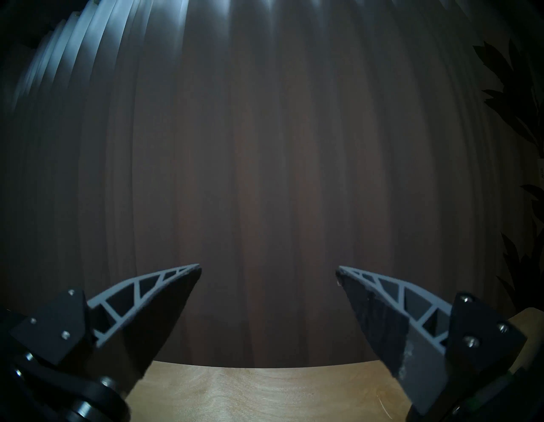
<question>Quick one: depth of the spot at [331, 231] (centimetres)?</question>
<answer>77.0</answer>
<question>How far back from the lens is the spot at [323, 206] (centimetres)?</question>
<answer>77.5</answer>
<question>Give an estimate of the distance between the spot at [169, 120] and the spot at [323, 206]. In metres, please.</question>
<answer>0.753</answer>
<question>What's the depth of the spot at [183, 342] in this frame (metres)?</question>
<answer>0.823</answer>
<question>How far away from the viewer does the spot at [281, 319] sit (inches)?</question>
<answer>31.3</answer>
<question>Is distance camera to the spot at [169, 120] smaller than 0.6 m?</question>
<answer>no</answer>
